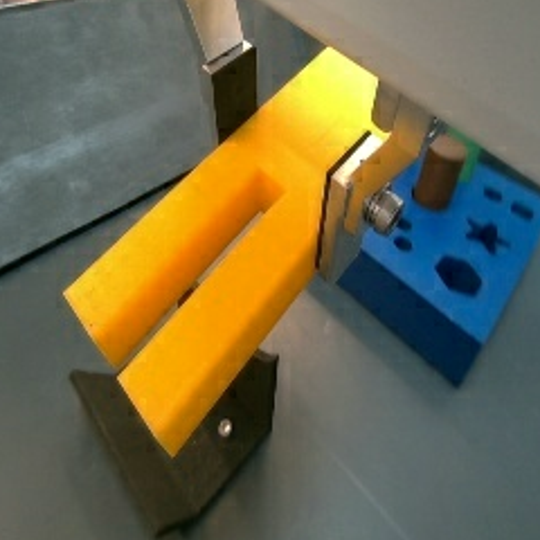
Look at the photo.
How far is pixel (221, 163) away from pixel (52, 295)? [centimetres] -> 31.0 cm.
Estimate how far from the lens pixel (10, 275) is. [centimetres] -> 36.8 cm.
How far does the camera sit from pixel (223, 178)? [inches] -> 5.0 in.
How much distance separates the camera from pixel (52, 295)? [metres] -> 0.356 m.
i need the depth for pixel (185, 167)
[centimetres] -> 48.7 cm.
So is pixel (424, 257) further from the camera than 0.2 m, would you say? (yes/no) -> Yes.
